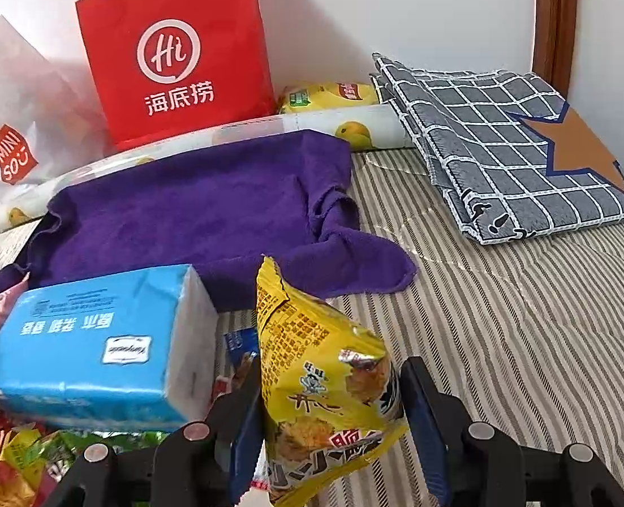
direct distance the surface at [400, 26]–the surface at [185, 157] ... 375mm
greater camera distance (the surface at [284, 504], the surface at [371, 238]) ... the surface at [371, 238]
true distance the surface at [371, 238] to the surface at [568, 176] ... 242mm
estimated 3D distance, the surface at [411, 34] to the surface at [413, 247] ... 396mm
viewer distance to the surface at [400, 26] ... 447mm
